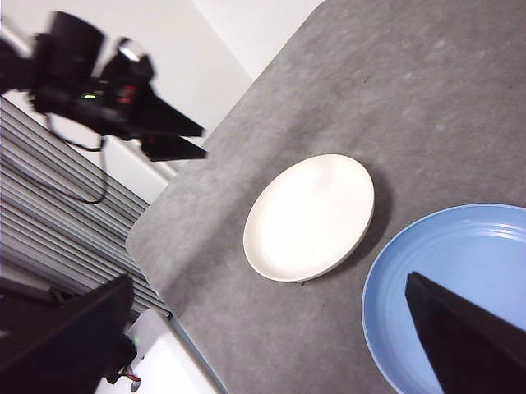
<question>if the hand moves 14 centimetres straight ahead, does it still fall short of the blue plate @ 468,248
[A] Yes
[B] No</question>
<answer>A</answer>
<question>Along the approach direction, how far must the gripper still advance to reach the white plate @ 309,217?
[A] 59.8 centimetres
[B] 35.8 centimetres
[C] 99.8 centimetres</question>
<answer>B</answer>
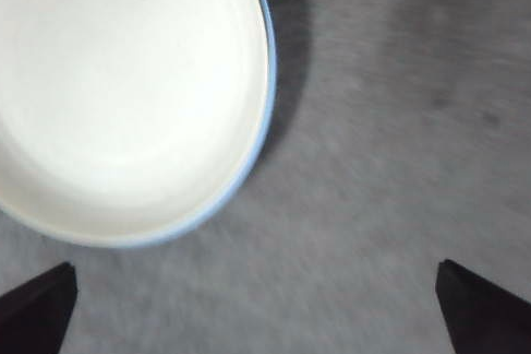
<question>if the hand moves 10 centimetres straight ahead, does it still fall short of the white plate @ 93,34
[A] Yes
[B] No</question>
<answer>A</answer>
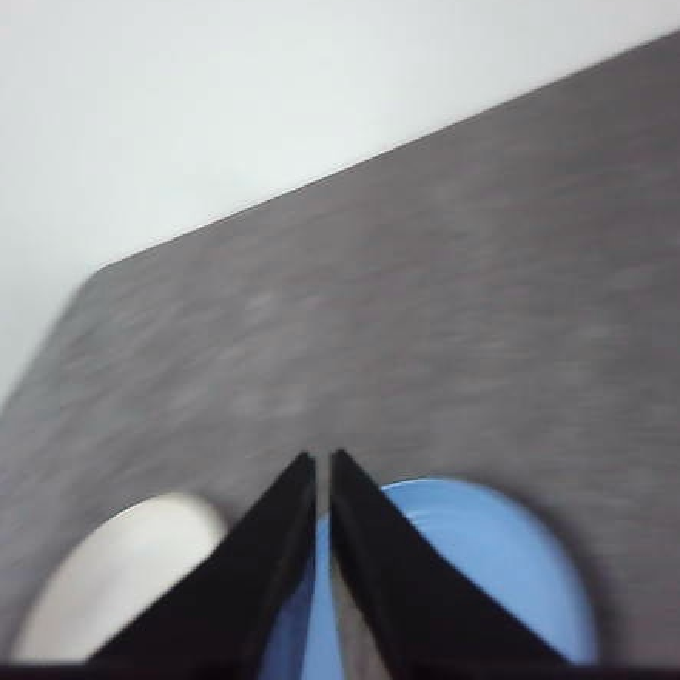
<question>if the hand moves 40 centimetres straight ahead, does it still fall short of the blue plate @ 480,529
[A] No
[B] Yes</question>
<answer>A</answer>
